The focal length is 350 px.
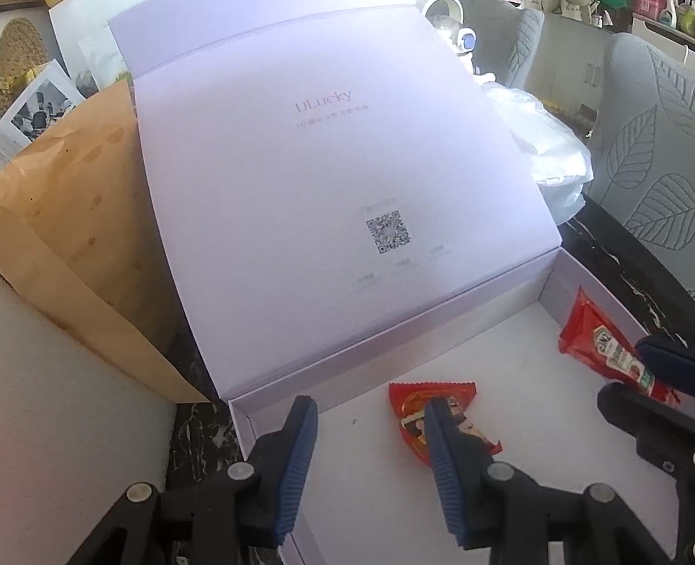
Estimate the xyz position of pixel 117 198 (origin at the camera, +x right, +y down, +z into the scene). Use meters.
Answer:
(-0.139, -0.053, 0.173)

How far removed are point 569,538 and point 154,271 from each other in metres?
0.254

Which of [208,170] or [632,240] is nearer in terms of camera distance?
[208,170]

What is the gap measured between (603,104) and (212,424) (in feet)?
1.897

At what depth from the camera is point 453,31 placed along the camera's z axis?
0.315 m

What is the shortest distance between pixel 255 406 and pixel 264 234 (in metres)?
0.089

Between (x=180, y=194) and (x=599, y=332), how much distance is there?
20.3 cm

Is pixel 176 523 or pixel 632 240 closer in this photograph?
pixel 176 523

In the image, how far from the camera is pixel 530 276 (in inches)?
8.01

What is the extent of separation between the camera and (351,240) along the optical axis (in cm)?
17.7

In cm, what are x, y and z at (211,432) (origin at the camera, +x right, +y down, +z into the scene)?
(-9.4, 9.9, 20.8)

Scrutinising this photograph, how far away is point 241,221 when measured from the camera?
0.172 m

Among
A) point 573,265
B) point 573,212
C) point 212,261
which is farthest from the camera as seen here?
point 573,212

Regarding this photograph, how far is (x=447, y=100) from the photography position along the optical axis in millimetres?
199

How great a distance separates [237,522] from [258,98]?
0.206m

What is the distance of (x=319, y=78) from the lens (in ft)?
0.627

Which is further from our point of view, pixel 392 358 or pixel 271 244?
pixel 392 358

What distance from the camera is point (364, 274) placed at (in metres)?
0.175

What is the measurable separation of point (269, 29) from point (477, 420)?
294mm

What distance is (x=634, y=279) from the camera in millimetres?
238

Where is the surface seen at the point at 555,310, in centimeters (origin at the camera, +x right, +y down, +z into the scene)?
(14.9, 1.8, 21.8)

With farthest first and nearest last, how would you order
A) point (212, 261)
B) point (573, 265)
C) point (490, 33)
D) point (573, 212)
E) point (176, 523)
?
point (490, 33) > point (573, 212) > point (573, 265) > point (212, 261) > point (176, 523)

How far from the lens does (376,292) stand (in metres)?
0.175
